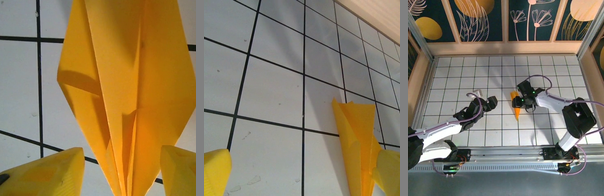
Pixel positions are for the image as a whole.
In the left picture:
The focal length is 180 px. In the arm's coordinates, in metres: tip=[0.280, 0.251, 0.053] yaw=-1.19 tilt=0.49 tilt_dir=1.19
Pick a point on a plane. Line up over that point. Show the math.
Plane: at (131, 71)
Spot straight below the gripper: (131, 143)
Error right in the picture ≈ -0.001 m
Error up in the picture ≈ 0.044 m
Picture right, in the arm's axes = (cos(yaw), sin(yaw)) = (cos(-1.19), sin(-1.19)) = (0.372, -0.928)
Picture up, in the arm's axes = (-sin(yaw), cos(yaw)) = (0.928, 0.372)
Move = error right × picture right + error up × picture up = -0.001 × (0.372, -0.928) + 0.044 × (0.928, 0.372) = (0.040, 0.017) m
Target = tip + move = (0.280, 0.251) + (0.040, 0.017) = (0.320, 0.268) m
Length of the move = √(0.040² + 0.017²) = 0.043 m
Lined up already (within 0.02 m)? 0.043 ≥ 0.02, so no
